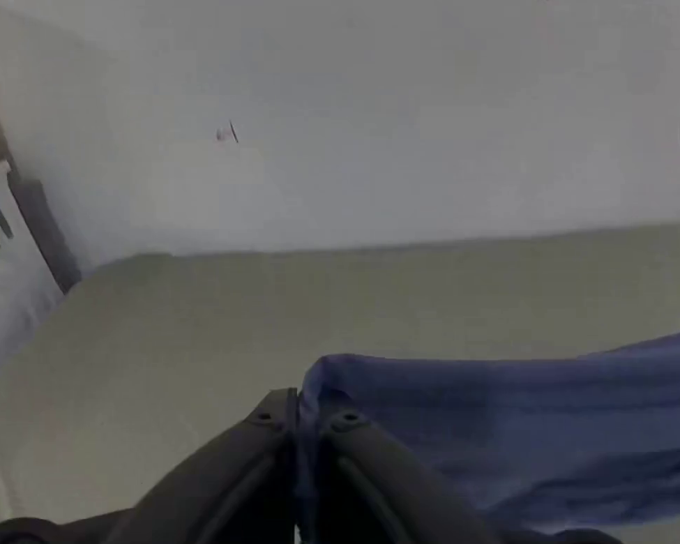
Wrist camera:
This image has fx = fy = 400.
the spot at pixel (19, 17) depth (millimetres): 607
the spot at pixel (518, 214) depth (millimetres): 755
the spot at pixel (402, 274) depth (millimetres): 701
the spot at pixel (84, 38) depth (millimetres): 640
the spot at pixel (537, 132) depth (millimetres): 659
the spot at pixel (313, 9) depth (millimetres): 588
